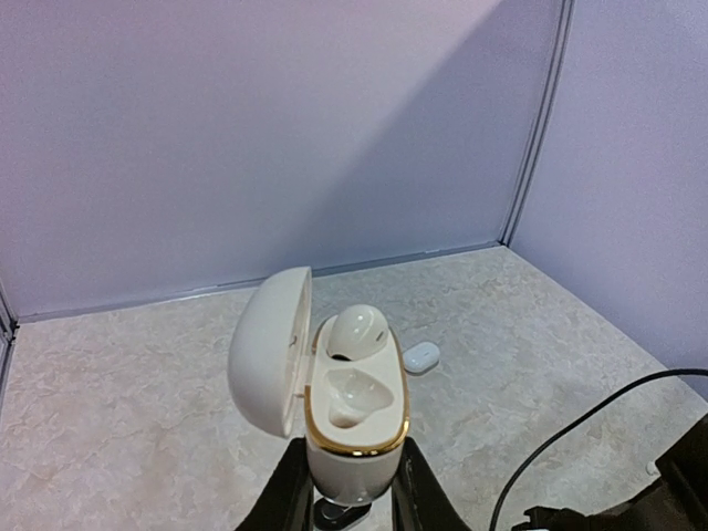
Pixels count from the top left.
Let me know the depth of the spot at pixel x=225, y=309. A rough figure will do. Answer: approx. 59 cm
Depth reading at the spot at pixel x=111, y=110? A rough figure will do. Answer: approx. 43 cm
Is the spot at pixel x=298, y=92 less than 40 cm out from the lens? (Y/N) Answer: N
What is the true 3D distance from the spot at pixel x=225, y=309 to the spot at pixel x=408, y=53? A rough figure will do. Answer: approx. 55 cm
Estimate the distance from the camera to the spot at pixel x=408, y=53. A rough figure will do. Answer: approx. 60 cm
